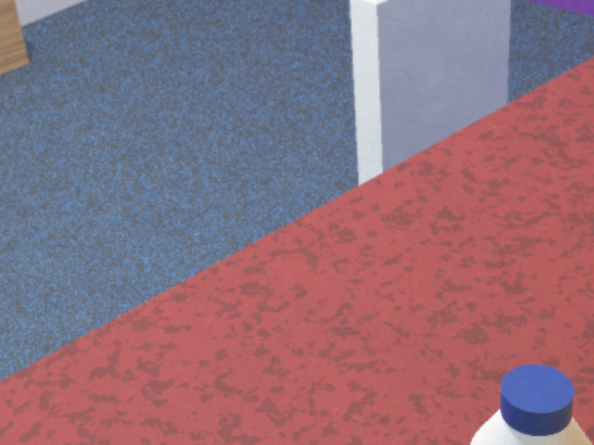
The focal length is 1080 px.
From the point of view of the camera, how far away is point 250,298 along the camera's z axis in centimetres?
73.3

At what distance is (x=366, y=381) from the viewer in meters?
0.655

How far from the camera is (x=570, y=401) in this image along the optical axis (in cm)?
44.4

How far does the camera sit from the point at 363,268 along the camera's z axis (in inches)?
29.60

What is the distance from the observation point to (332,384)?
655mm

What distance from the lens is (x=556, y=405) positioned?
44.3cm
